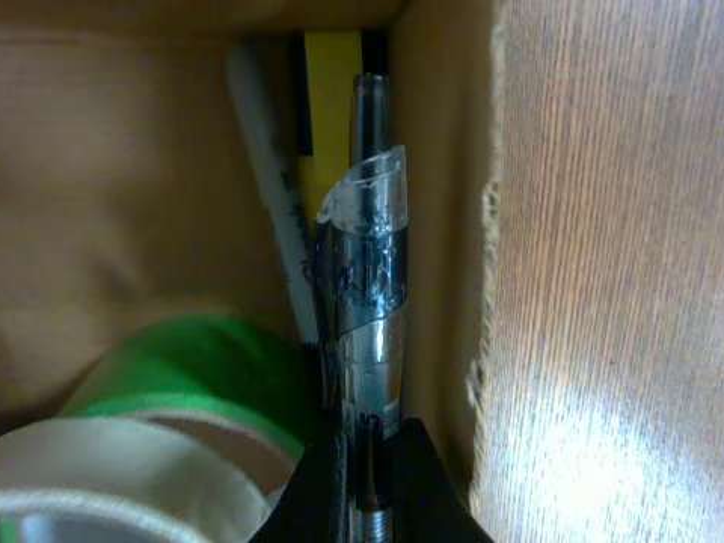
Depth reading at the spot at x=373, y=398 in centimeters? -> 8.4
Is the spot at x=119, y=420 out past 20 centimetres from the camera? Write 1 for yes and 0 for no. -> 0
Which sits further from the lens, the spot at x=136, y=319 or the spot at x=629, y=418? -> spot at x=629, y=418
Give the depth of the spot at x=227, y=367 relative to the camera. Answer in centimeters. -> 14.5
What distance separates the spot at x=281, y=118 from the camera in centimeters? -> 15.4
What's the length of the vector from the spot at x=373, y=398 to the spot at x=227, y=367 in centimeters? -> 7.5
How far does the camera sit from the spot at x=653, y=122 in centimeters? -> 16.3
